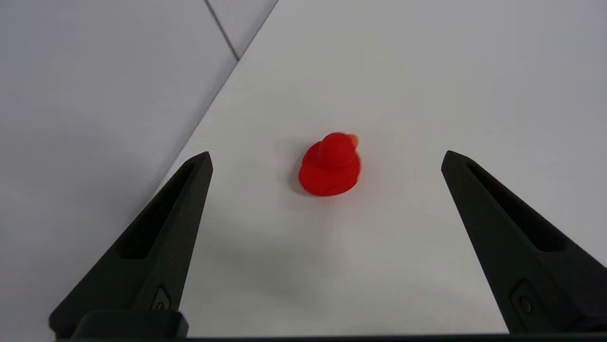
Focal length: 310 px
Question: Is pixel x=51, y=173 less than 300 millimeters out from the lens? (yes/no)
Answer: yes

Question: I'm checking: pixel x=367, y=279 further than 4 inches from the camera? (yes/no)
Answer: yes

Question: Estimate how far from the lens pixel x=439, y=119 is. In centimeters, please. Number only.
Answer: 25.0

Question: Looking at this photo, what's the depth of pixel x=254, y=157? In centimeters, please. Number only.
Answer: 27.0

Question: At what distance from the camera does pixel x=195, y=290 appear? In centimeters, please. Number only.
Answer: 23.9

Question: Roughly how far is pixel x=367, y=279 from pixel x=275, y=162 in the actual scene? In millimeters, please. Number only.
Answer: 120

